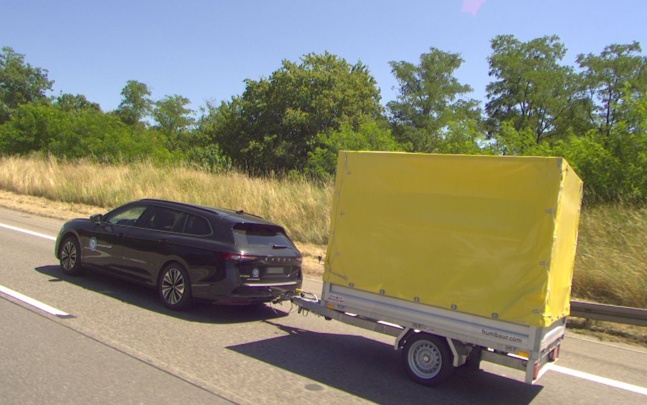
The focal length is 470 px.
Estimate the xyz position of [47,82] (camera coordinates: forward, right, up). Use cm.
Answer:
(5183, -2894, 1201)

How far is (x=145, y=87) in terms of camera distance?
44.5 metres

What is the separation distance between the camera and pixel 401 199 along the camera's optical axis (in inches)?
191

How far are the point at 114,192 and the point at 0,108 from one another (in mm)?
31563

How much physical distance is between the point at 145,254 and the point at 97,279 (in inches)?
52.6

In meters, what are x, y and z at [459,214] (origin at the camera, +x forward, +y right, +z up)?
(4.51, 1.32, -0.11)

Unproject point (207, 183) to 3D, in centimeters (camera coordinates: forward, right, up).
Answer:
(2174, -523, 80)

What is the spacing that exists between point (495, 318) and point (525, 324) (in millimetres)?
275

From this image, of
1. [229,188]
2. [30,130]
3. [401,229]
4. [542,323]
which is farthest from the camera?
[30,130]

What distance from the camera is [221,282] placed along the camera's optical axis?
19.8 feet

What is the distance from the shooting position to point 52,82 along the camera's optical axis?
170 ft

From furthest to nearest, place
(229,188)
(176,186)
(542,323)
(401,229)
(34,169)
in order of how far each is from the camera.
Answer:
(34,169) → (176,186) → (229,188) → (401,229) → (542,323)

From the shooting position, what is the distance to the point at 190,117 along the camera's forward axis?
4190 cm

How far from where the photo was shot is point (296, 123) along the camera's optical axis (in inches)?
1065

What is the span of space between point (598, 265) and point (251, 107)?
95.8 feet

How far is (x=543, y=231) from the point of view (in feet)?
13.3

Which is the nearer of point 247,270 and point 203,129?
point 247,270

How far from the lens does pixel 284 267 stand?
5.74 m

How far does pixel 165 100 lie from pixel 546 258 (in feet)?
131

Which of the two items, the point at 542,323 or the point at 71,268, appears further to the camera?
the point at 71,268

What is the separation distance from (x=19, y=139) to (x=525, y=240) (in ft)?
136

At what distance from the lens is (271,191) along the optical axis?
61.8 feet

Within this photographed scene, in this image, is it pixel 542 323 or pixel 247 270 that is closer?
pixel 542 323
